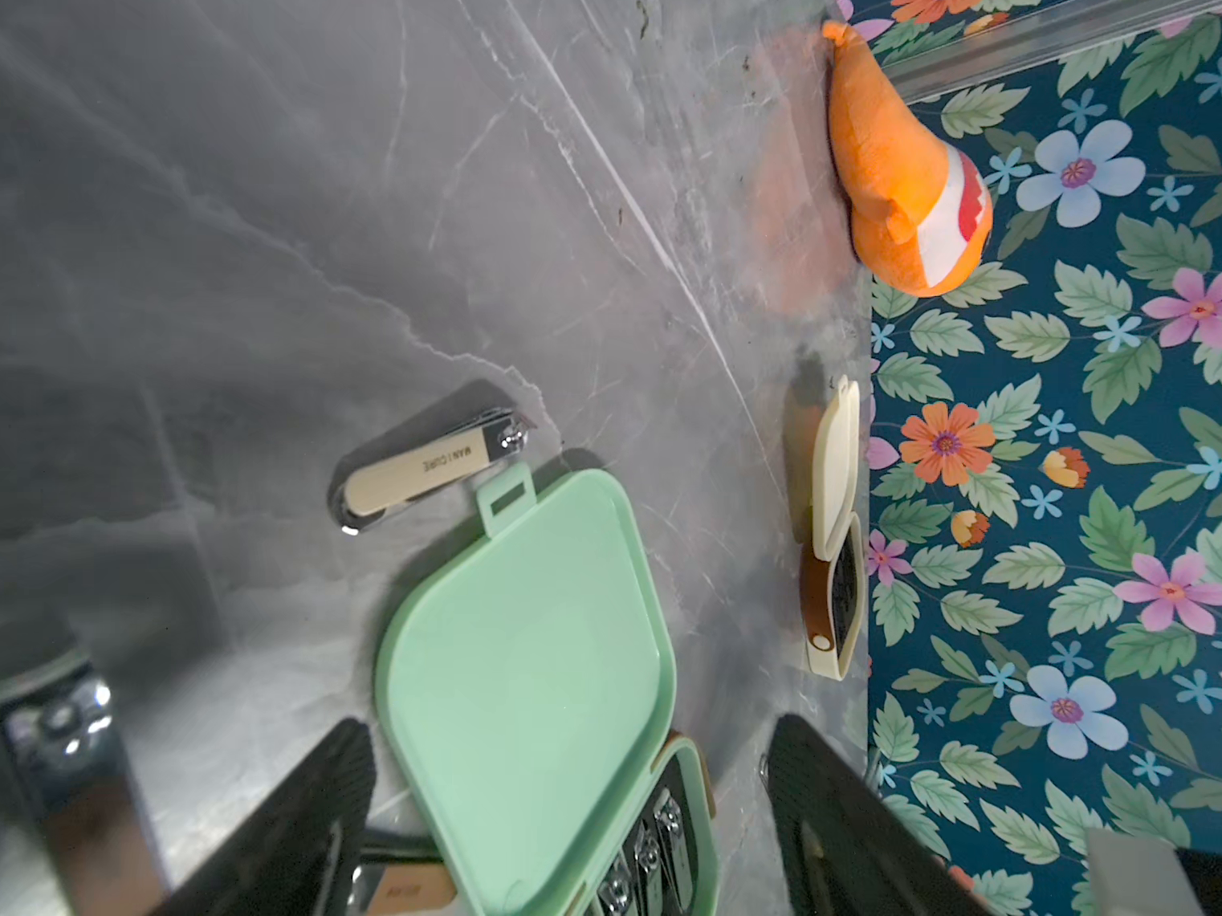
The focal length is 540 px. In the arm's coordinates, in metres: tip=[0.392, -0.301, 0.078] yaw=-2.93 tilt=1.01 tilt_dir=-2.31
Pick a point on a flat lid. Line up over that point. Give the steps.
Flat lid: at (530, 662)
Where the gripper would land: (391, 667)
Gap right in the image ~ 0.050 m
Gap up in the image ~ -0.013 m
Image right, in the arm's axes = (cos(yaw), sin(yaw)) = (cos(-2.93), sin(-2.93)) = (-0.978, -0.210)
Image up, in the arm's axes = (-sin(yaw), cos(yaw)) = (0.210, -0.978)
Move = gap right * image right + gap up * image up = 0.050 * (-0.978, -0.210) + (-0.013) * (0.210, -0.978) = (-0.052, 0.002) m
Goal = tip + move = (0.392, -0.301) + (-0.052, 0.002) = (0.340, -0.299) m
Distance to move = sqrt((-0.052)**2 + 0.002**2) = 0.052 m
Lined up before moving (within 0.02 m)? 0.052 >= 0.02, so no
